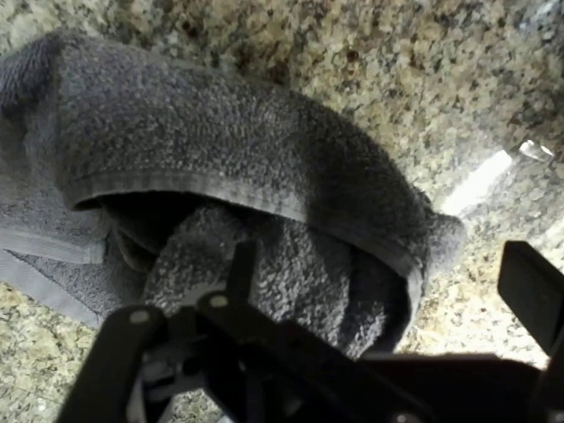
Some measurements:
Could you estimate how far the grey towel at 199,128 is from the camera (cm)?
17.5 centimetres
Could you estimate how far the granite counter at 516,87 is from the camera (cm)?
26.2 centimetres
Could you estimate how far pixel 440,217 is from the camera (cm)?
18.1 centimetres
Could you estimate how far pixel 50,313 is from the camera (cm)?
36.8 centimetres
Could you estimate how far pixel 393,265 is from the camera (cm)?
16.2 centimetres
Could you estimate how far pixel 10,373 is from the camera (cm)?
40.7 centimetres
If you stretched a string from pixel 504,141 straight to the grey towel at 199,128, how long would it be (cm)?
20.4 centimetres
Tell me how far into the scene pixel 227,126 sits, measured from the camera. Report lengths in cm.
17.7 centimetres
